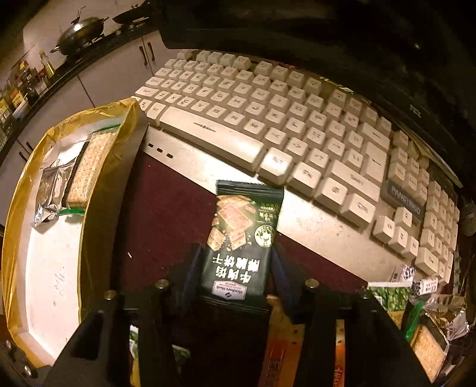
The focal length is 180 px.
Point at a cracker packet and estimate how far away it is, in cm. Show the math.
Pixel: (237, 257)
Opposite edges: (207, 240), (270, 250)
Apparent size = sqrt((270 - 207)**2 + (250 - 240)**2) = 64 px
Actual size ~ 4.2 cm
Depth = focal length * actual size / apparent size = 180 * 4.2 / 64 = 11.8 cm
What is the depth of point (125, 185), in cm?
13.8
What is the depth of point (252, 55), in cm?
17.0
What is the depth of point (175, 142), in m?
0.163
